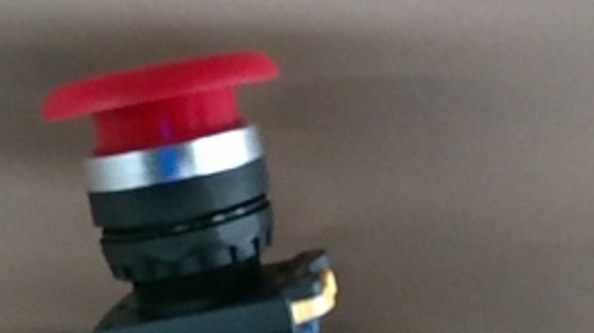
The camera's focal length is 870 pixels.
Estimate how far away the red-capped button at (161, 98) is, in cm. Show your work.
Physical size ≈ 1.3 cm
Edges: (155, 65), (169, 142)
Size in pixels = √((169 − 155)² + (142 − 65)²) = 78 px
Distance = focal length × physical size ÷ size in pixels = 870 × 1.3 ÷ 78 = 14.5 cm
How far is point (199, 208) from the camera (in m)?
0.14
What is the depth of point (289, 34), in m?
0.18
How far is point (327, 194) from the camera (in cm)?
18.9
